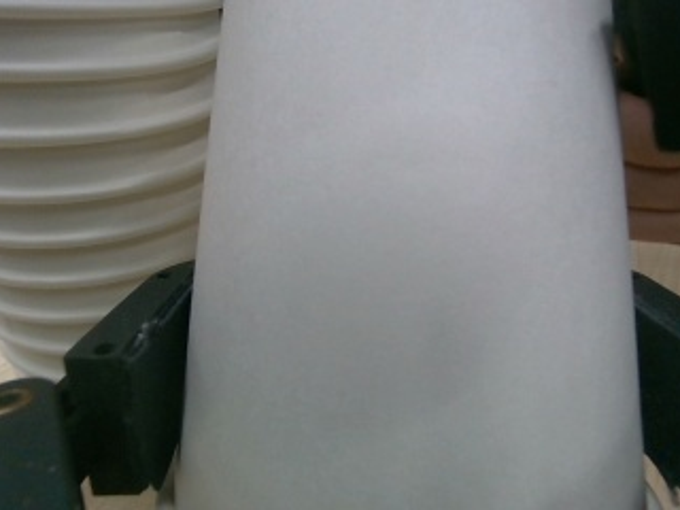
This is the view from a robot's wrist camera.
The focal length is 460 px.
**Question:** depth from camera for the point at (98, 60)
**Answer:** 9.7 cm

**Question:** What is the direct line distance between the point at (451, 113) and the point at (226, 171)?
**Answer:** 3.4 cm

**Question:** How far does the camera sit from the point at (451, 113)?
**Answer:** 5.6 cm

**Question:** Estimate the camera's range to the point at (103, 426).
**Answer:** 6.3 cm

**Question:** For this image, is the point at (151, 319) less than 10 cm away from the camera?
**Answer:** Yes

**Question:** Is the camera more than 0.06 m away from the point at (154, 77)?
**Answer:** Yes

